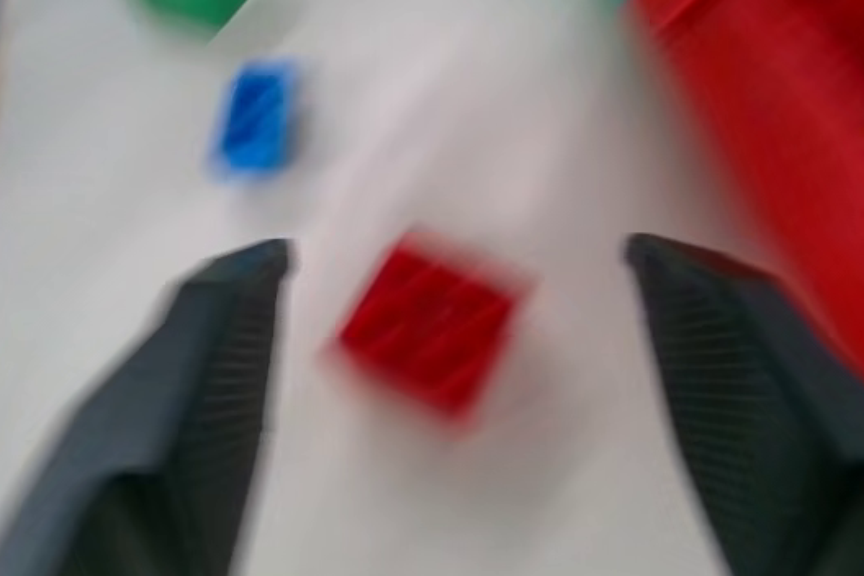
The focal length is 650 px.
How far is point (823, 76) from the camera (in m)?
0.131
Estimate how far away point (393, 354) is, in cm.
13.5
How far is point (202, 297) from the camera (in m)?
0.076
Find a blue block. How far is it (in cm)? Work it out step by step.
Pixel: (256, 141)
Edge pixels: (225, 115), (294, 117)
Size in the image = √((294 - 225)² + (117 - 115)²) = 69 px
True size ≈ 1.9 cm
Depth = focal length × true size / size in the image = 650 × 1.9 / 69 = 17.9 cm
